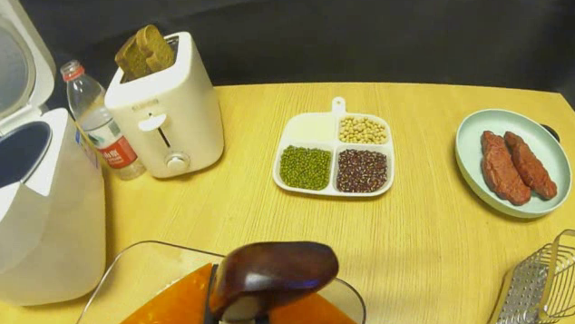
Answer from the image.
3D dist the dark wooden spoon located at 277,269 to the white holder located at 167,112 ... 279 millimetres
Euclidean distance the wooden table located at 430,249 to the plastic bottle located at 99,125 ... 431 millimetres
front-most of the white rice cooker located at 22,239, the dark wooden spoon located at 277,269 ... the dark wooden spoon
